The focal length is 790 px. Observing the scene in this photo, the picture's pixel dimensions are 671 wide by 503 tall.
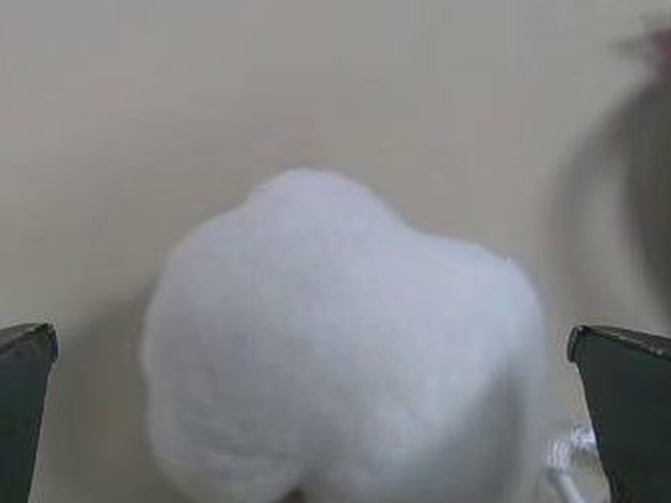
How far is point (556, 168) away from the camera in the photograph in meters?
0.184

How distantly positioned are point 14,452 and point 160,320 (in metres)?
0.029

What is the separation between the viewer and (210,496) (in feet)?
0.358

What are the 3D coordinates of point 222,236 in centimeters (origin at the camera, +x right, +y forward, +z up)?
(-1.6, 10.8, 0.2)

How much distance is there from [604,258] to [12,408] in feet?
0.410

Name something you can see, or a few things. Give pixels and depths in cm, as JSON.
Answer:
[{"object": "pompom", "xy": [340, 362], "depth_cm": 10.2}]

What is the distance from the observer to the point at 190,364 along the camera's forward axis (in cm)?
10.5

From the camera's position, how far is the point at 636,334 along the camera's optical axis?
4.09 inches

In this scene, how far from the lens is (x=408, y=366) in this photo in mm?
102

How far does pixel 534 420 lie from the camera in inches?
4.62

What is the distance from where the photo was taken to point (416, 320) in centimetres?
10.5

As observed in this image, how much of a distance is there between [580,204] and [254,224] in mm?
94

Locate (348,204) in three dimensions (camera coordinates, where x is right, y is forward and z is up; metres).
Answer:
(0.002, 0.112, 0.007)

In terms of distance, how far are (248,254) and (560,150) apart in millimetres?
104

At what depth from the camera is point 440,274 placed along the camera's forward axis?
0.112 m
